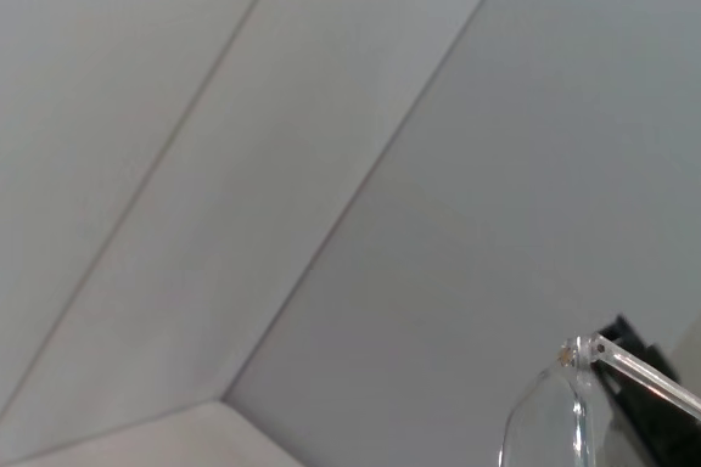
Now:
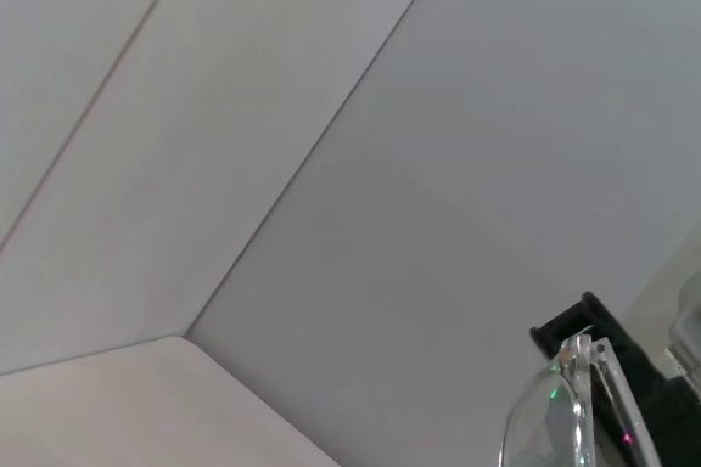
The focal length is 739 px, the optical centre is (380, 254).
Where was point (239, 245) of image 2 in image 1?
[272, 308]
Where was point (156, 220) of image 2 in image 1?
[194, 294]
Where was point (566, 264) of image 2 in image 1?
[597, 319]
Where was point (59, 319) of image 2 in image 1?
[103, 394]
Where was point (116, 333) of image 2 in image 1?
[156, 403]
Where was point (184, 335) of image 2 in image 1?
[221, 398]
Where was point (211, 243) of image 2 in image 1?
[246, 310]
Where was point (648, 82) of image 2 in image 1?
[669, 137]
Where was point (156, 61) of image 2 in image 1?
[193, 152]
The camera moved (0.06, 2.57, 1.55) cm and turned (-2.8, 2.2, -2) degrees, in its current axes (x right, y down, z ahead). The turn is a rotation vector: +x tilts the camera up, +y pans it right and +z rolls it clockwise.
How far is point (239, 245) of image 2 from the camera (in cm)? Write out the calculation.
Same point in image 1: (272, 308)
Lens distortion: small
Without the rotation = (272, 308) rotated by (2.8, -2.2, 2) degrees = (242, 268)
Parallax in y = 268 − 245 = 23 px
Pixels from centre = 268 − 254 = 14 px
Depth = (focal length × move down − pixels from centre × move ahead) / parallax = (739 × 2.57 − 14 × 1.55) / 23 = (1899.23 − 21.7) / 23 = 1877.53 / 23 = 81.6 cm
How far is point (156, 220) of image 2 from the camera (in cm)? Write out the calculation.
Same point in image 1: (194, 294)
Lens distortion: small
Without the rotation = (194, 294) rotated by (2.8, -2.2, 2) degrees = (163, 251)
Parallax in y = 251 − 220 = 31 px
Pixels from centre = 251 − 254 = -3 px
Depth = (focal length × move down − pixels from centre × move ahead) / parallax = (739 × 2.57 − (-3) × 1.55) / 31 = (1899.23 − (-4.65)) / 31 = 1903.88 / 31 = 61.4 cm
